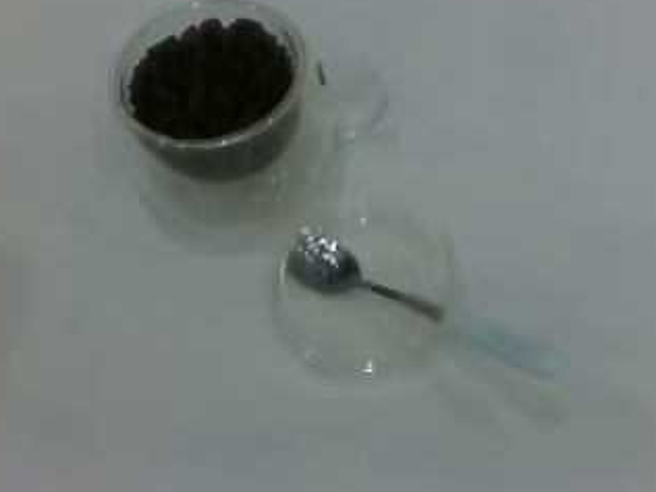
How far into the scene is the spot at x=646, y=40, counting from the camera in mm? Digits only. 630
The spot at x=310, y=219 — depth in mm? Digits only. 590
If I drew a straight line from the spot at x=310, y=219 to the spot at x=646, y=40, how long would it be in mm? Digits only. 189
